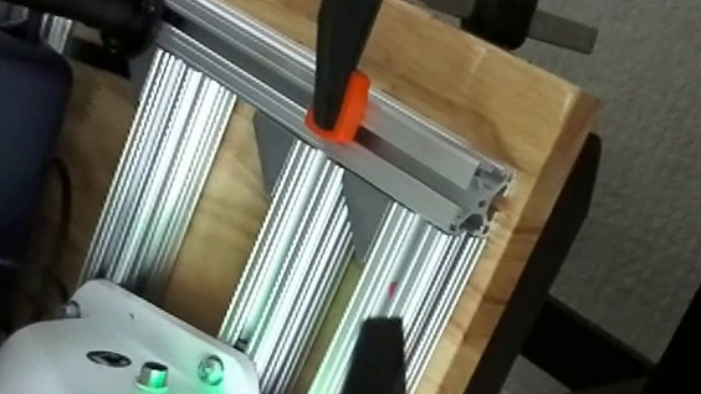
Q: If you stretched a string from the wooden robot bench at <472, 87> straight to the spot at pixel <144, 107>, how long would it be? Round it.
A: 9 in
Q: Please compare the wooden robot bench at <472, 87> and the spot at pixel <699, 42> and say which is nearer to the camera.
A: the wooden robot bench at <472, 87>
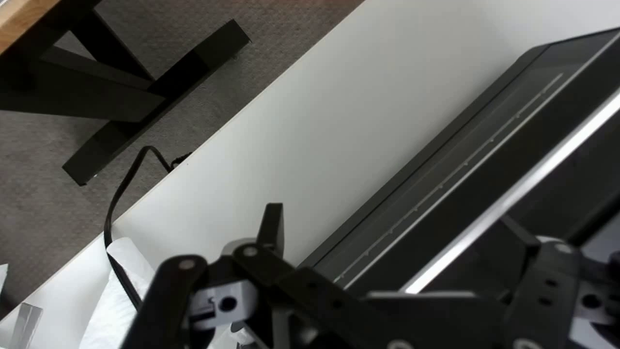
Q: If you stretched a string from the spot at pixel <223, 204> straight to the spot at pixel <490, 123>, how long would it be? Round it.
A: 10 in
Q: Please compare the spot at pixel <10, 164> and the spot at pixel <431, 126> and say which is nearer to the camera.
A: the spot at pixel <431, 126>
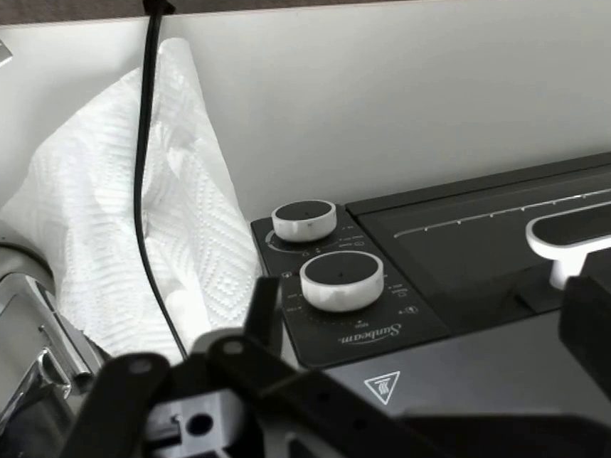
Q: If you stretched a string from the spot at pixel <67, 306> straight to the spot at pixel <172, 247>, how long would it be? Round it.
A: 3 in
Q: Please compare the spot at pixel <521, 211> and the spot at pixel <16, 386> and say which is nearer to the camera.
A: the spot at pixel <16, 386>
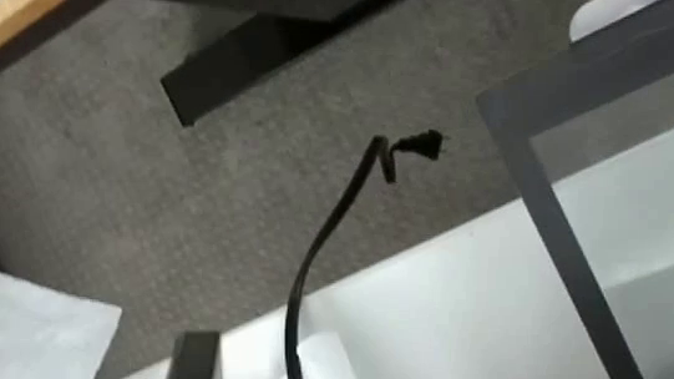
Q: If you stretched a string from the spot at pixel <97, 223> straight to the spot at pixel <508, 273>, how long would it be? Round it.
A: 43 in
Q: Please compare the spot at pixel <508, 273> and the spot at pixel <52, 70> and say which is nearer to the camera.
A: the spot at pixel <508, 273>
